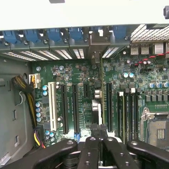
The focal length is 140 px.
The z-distance from the camera to pixel (29, 14) is 0.100 m.
The motherboard at (144, 70) is at a depth of 0.235 m.
Measured point to point, pixel (121, 67) and the motherboard at (144, 70) are 0.040 m apart.
In this image, the depth of pixel (72, 64) is roughly 0.250 m.
Pixel (107, 110) lies at roughly 0.250 m from the camera.
